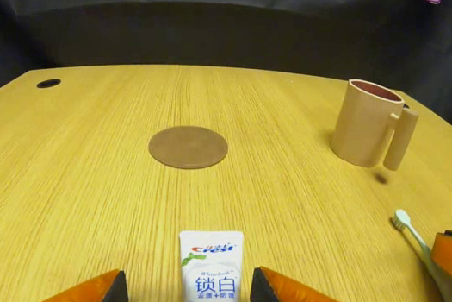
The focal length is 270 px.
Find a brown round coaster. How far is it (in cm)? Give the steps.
Location: (185, 147)
Endpoints: (149, 147), (226, 147)
Size in pixels = 226 − 149 = 77 px
Physical size ≈ 9.3 cm
Distance = focal length × physical size ÷ size in pixels = 270 × 9.3 ÷ 77 = 32.6 cm
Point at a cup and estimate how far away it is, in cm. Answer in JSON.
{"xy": [377, 115], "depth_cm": 25.0}
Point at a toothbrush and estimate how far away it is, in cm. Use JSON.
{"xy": [399, 221], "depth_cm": 21.5}
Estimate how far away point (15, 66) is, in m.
0.55
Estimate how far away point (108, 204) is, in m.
0.24
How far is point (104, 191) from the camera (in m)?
0.26
